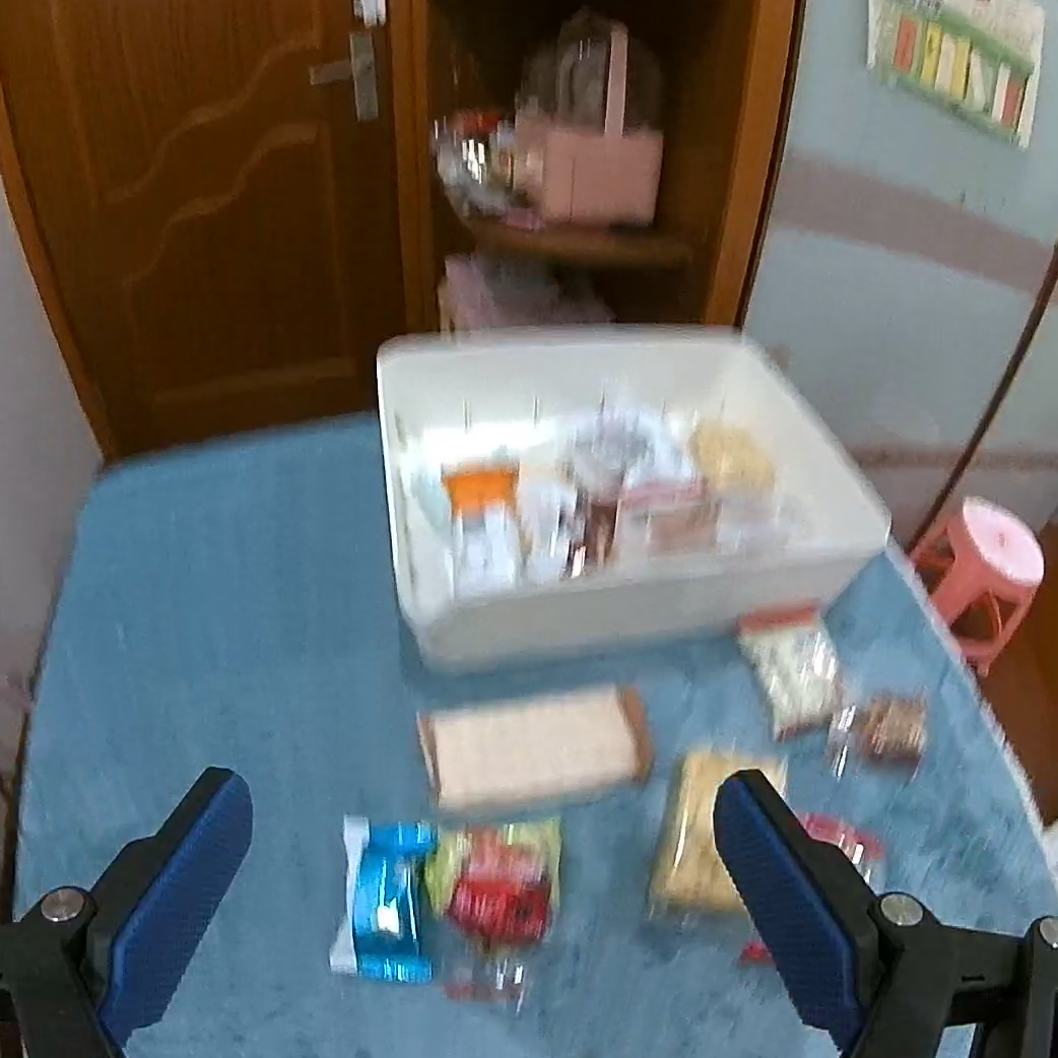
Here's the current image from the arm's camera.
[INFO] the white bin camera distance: 347 mm
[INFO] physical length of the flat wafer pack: 124 mm
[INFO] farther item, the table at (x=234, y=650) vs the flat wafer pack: the table
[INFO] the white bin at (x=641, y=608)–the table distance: 256 mm
